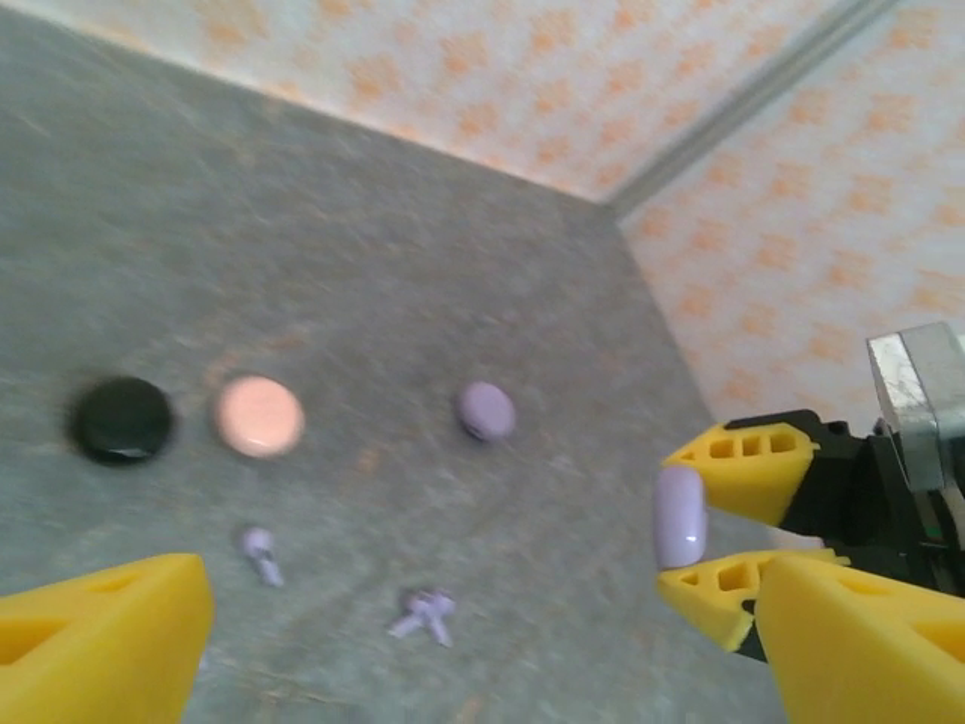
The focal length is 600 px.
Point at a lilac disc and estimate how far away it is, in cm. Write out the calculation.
Pixel: (484, 409)
Endpoints: (485, 382), (485, 442)
Apparent size = 442 - 382 = 60 px
Real size ≈ 5.0 cm
Depth = focal length · real size / apparent size = 600 · 5.0 / 60 = 50.0 cm
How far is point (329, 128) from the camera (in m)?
0.557
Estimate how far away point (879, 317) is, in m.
0.710
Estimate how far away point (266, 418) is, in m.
0.351
